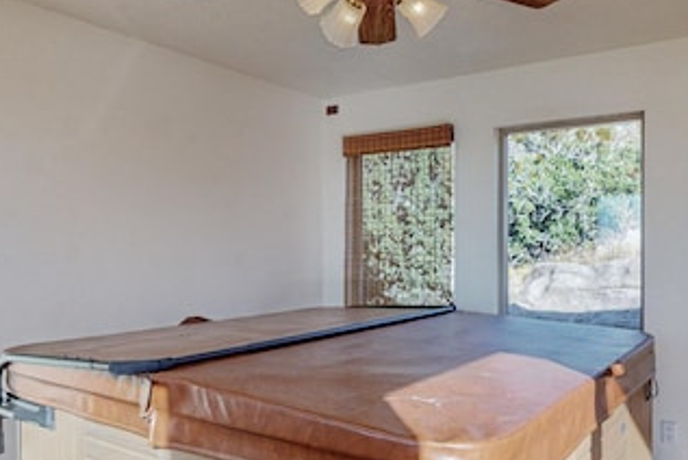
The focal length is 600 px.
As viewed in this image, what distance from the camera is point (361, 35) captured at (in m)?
2.09

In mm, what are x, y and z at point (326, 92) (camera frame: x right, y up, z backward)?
(-97, 994, -4403)

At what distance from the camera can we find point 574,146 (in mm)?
3478

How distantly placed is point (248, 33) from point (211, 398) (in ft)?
7.67

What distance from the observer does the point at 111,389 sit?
5.41 feet

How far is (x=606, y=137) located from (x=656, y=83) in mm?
392

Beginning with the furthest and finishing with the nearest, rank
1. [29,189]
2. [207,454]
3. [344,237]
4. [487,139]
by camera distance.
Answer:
1. [344,237]
2. [487,139]
3. [29,189]
4. [207,454]

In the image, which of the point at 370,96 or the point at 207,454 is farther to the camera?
the point at 370,96

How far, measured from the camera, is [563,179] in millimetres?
3512

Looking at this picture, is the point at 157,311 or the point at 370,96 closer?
the point at 157,311

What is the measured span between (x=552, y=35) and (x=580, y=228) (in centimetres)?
111

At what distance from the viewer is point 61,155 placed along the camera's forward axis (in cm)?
310

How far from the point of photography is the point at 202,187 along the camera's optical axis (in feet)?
12.3

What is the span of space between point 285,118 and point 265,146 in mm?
287

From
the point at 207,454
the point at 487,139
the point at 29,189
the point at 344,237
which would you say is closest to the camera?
the point at 207,454

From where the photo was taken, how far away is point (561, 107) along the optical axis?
3.46 metres

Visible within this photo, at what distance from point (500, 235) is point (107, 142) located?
7.56 feet

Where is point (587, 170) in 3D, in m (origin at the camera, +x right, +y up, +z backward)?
(1.45, 0.35, -3.42)

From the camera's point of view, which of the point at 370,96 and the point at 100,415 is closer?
the point at 100,415

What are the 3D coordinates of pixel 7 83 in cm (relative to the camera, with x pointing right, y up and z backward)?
(-151, 67, -293)

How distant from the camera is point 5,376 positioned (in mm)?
2004

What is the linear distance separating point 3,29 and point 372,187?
2.35 metres

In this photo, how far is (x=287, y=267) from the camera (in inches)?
170
